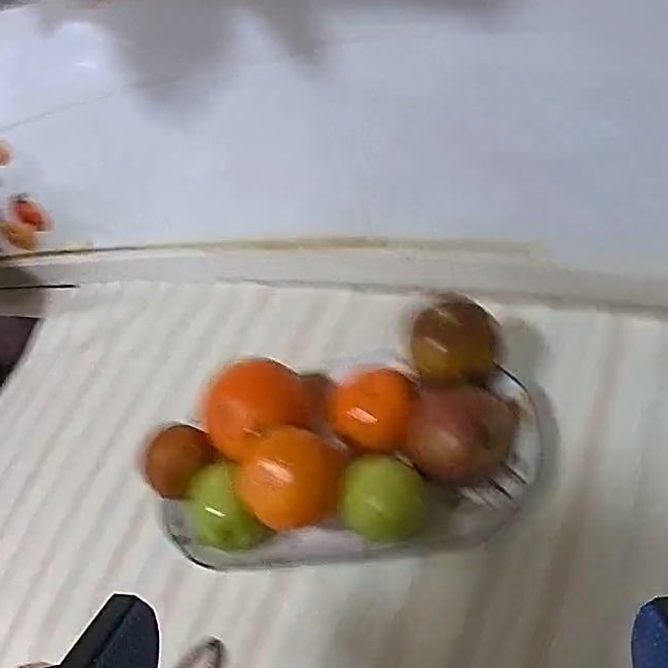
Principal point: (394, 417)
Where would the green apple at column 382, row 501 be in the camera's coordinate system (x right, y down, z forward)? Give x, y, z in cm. (-0.4, 4.3, 37.0)
